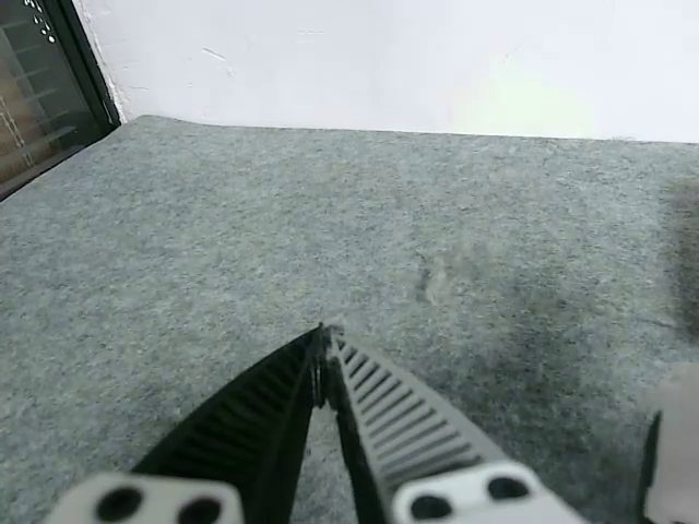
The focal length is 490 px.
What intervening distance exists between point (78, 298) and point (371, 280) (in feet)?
0.619

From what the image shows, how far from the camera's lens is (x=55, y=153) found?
50.3cm

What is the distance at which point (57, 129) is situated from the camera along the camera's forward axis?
0.500 metres

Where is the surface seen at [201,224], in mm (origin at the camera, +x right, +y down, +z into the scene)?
(-113, -30, 373)

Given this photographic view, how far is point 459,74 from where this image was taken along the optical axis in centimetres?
41.5

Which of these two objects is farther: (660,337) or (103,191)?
(103,191)

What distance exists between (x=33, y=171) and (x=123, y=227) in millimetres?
182

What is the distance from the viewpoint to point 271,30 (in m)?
0.440

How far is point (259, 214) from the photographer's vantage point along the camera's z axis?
0.377 meters

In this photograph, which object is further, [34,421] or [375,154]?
[375,154]

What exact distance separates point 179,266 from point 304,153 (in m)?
0.172

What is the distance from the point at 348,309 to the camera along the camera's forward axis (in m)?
0.287

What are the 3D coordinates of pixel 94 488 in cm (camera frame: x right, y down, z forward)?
(-3.8, 3.3, 7.3)

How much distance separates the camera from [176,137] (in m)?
0.505

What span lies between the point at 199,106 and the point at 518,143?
12.66 inches

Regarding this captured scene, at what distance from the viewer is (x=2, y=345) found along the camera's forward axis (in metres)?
0.290

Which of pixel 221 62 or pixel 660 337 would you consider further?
pixel 221 62
